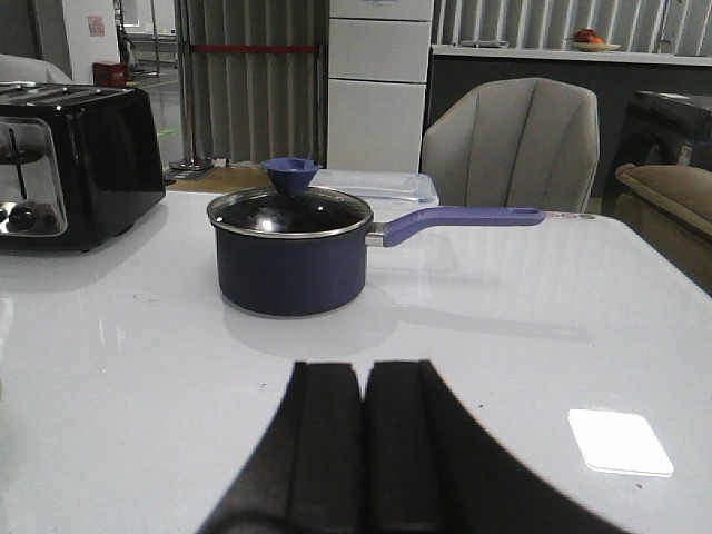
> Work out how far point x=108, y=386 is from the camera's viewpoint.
436 mm, roughly.
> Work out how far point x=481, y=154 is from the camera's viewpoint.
1625 mm, roughly.
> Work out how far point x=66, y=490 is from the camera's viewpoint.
340 mm, roughly.
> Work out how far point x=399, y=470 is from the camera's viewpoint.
84 mm, roughly.
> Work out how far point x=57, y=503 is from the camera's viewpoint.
330 mm, roughly.
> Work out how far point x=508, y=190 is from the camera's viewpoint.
1644 mm, roughly.
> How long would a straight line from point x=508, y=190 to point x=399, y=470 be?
roughly 1641 mm
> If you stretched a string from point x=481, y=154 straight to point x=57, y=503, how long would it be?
About 1478 mm apart.
